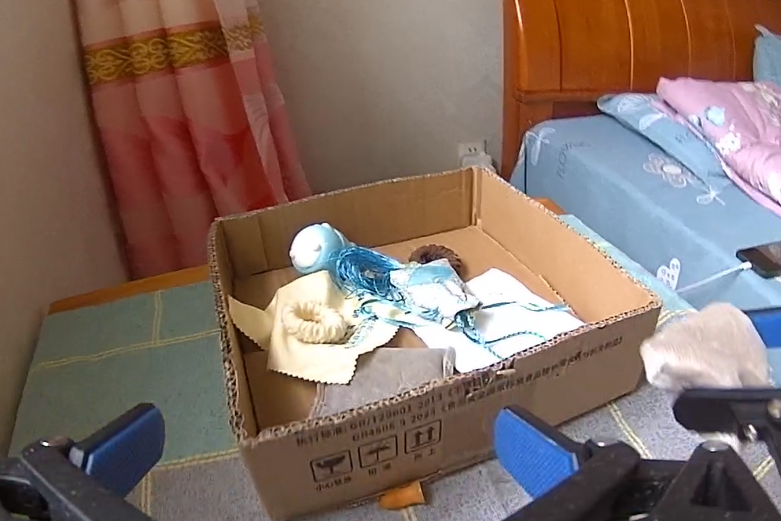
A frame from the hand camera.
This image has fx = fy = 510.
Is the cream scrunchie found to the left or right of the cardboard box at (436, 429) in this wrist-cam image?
Left
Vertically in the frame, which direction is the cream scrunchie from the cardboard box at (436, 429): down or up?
Up
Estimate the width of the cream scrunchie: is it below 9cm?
Yep
